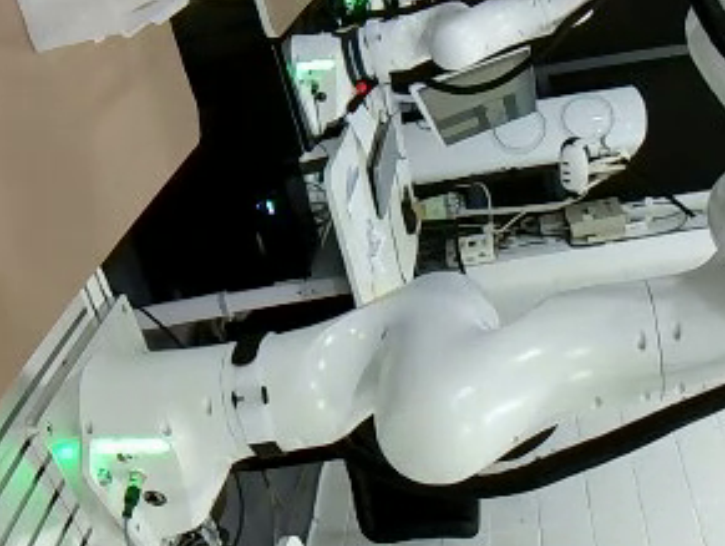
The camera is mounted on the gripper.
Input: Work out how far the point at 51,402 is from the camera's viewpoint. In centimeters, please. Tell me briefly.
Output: The z-distance from the camera to the point at 51,402 is 78.4 centimeters.
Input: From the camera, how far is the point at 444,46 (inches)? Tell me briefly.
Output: The point at 444,46 has a depth from the camera of 70.2 inches.
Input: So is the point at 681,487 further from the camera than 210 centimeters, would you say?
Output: Yes.
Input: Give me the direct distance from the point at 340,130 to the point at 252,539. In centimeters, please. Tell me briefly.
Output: The point at 340,130 and the point at 252,539 sit about 120.6 centimeters from each other.
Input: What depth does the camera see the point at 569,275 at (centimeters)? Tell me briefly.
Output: Looking through the camera, the point at 569,275 is about 494.3 centimeters away.
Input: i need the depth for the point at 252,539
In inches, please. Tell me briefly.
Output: In camera coordinates, the point at 252,539 has a depth of 42.5 inches.
